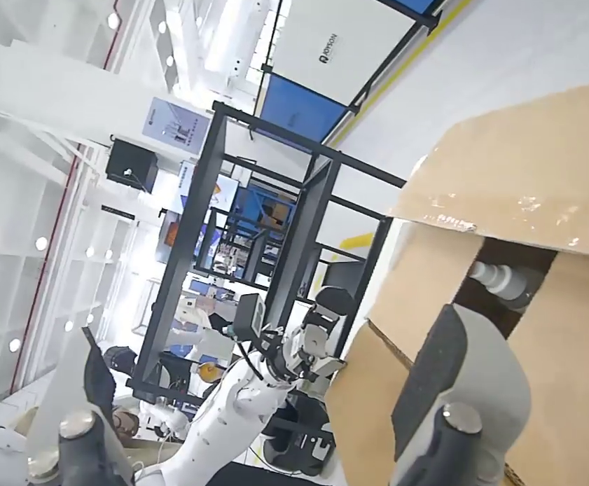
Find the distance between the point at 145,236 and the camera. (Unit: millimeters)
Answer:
5225 mm.
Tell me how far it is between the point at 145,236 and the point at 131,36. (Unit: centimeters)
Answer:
275.6 cm.
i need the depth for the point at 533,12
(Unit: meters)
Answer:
1.650 m.
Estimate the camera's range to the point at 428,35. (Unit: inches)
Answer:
108.6 in.
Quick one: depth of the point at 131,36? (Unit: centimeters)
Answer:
469.8 cm.
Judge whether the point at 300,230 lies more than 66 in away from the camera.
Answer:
No.
